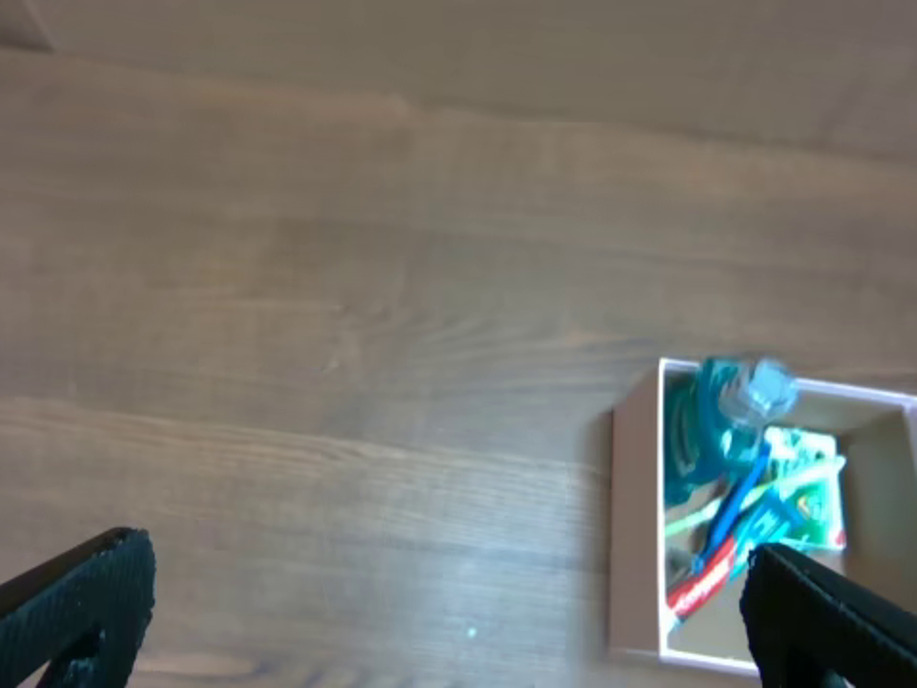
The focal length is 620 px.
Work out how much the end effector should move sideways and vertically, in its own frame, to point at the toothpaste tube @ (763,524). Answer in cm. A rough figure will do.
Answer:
Shift 23cm right and 24cm down.
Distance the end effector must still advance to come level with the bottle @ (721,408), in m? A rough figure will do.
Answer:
0.25m in the pointing direction.
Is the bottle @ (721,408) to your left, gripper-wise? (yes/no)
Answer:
no
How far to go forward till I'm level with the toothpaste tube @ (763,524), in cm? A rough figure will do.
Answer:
Looks like 28cm.
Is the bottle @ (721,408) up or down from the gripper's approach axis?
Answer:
Move down.
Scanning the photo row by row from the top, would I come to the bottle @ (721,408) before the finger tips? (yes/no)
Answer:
Yes.
